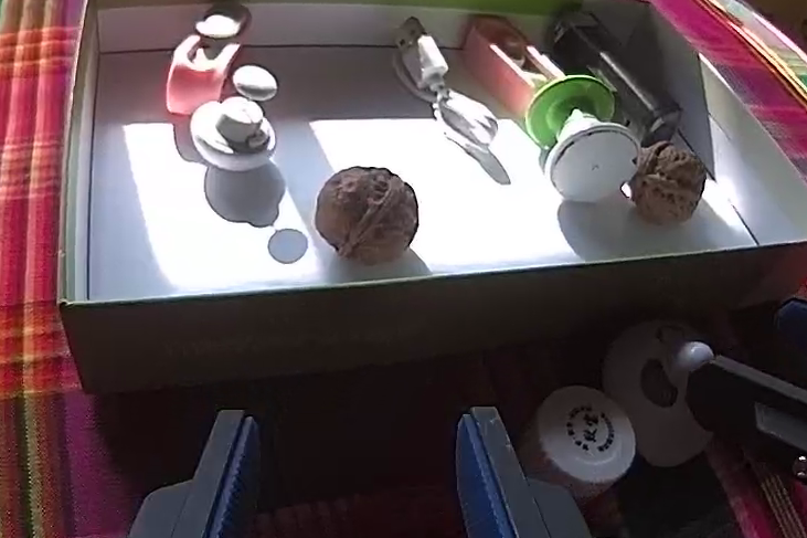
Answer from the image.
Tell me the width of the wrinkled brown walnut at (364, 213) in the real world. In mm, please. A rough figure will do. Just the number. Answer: 28
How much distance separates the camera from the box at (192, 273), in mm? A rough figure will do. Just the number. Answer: 181
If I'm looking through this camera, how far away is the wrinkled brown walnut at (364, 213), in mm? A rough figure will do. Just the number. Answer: 176
